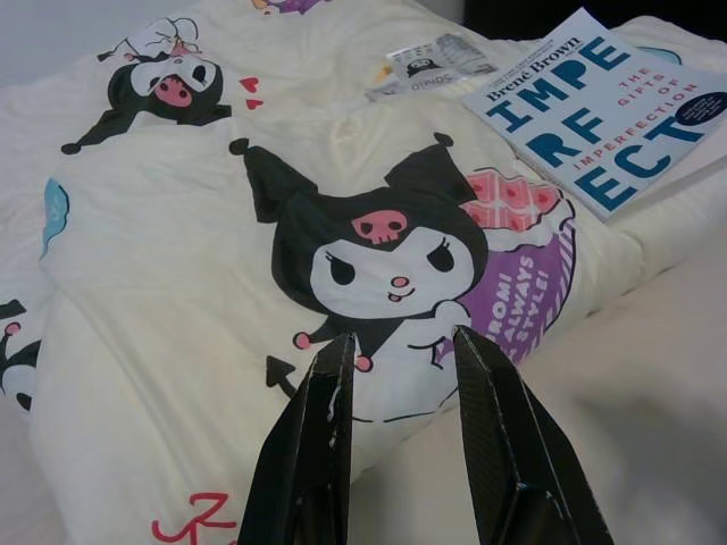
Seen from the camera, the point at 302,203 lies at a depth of 33 cm.
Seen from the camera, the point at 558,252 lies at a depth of 32 cm.
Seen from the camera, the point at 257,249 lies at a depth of 31 cm.
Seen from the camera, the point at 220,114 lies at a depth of 56 cm.
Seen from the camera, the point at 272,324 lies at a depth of 29 cm.
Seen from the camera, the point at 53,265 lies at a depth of 31 cm.
